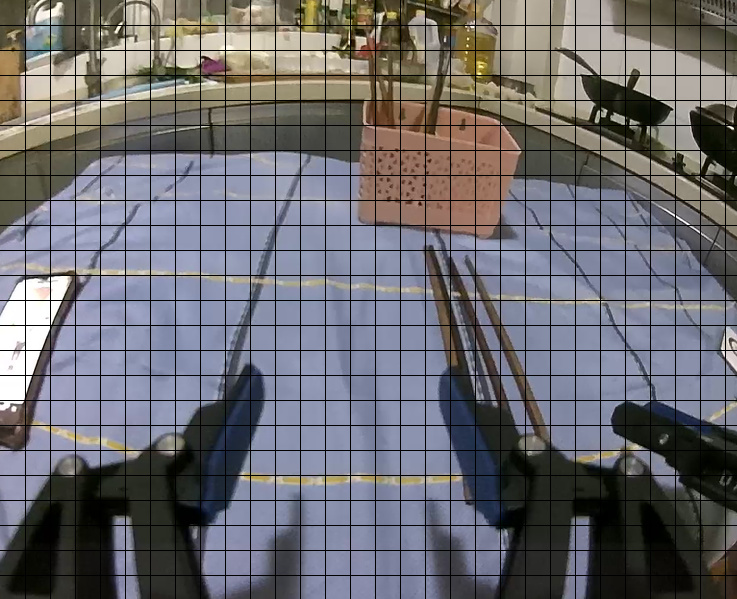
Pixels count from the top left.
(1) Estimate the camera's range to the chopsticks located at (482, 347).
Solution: roughly 253 millimetres
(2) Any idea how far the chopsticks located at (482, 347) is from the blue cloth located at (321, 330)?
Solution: roughly 116 millimetres
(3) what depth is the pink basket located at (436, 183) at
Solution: roughly 340 millimetres
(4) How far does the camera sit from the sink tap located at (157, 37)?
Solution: roughly 689 millimetres
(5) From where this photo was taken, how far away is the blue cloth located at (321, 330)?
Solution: roughly 243 millimetres
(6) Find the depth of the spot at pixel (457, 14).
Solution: roughly 1002 millimetres
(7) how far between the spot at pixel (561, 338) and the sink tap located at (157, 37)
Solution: roughly 1148 millimetres
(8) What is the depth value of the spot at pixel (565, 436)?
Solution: roughly 200 millimetres
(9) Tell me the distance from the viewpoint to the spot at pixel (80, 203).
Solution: roughly 336 millimetres
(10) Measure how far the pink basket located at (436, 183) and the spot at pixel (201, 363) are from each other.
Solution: roughly 266 millimetres
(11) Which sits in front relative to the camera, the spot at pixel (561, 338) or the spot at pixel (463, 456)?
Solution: the spot at pixel (463, 456)
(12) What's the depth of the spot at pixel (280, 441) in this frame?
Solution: roughly 180 millimetres
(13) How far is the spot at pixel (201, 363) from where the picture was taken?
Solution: roughly 204 millimetres
